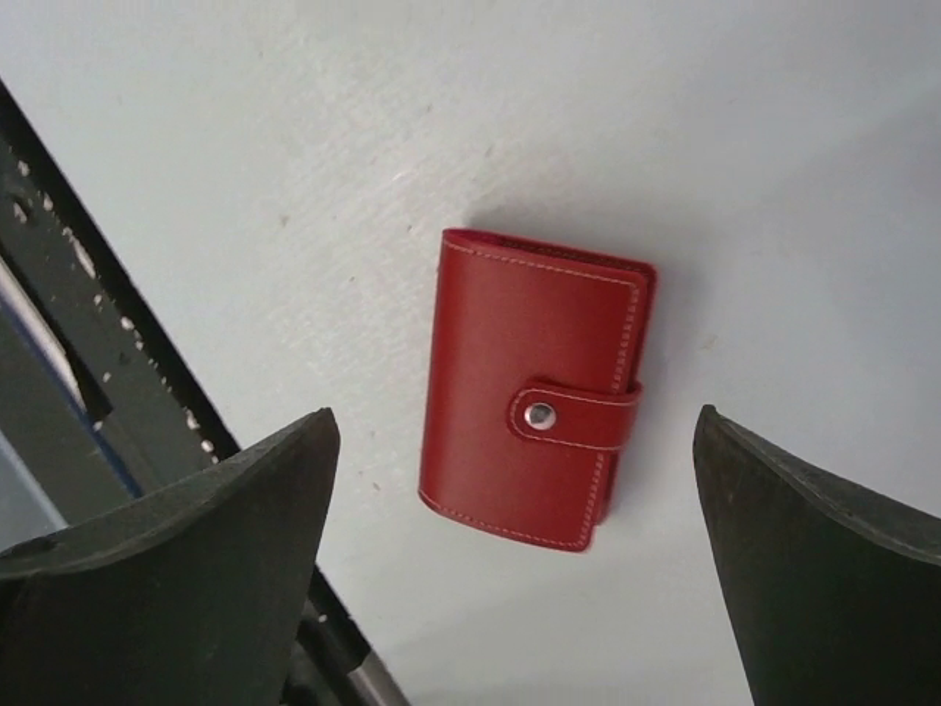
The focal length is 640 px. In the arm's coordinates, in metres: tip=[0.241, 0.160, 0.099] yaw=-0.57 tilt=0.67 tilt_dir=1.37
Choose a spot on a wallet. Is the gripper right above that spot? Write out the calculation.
Wallet: at (543, 305)
Spot straight below the gripper: (565, 356)
Gap right in the picture ~ -0.007 m
Gap up in the picture ~ 0.017 m
Picture right, in the arm's axes = (cos(yaw), sin(yaw)) = (cos(-0.57), sin(-0.57)) = (0.842, -0.540)
Picture up, in the arm's axes = (-sin(yaw), cos(yaw)) = (0.540, 0.842)
Move = gap right * picture right + gap up * picture up = -0.007 * (0.842, -0.540) + 0.017 * (0.540, 0.842) = (0.003, 0.018) m
Goal = tip + move = (0.241, 0.160) + (0.003, 0.018) = (0.244, 0.178) m
Distance to move = sqrt(0.003**2 + 0.018**2) = 0.018 m
Lined up (within 0.02 m)? 0.018 < 0.02, so yes
